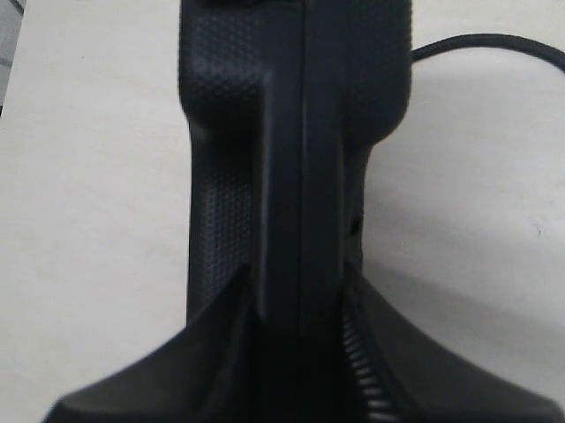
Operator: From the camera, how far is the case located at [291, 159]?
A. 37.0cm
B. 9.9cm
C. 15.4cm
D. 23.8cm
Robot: B
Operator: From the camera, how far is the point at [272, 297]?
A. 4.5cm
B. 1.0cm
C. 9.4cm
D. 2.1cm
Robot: C
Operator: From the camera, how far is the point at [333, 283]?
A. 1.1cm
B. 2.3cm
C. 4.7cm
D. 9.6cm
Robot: D
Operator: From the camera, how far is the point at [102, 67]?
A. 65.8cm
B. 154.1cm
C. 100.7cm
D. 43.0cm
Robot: D
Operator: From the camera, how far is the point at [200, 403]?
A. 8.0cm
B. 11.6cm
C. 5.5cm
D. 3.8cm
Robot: C
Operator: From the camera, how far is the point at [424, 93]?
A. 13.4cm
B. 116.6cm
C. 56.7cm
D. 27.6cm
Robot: D
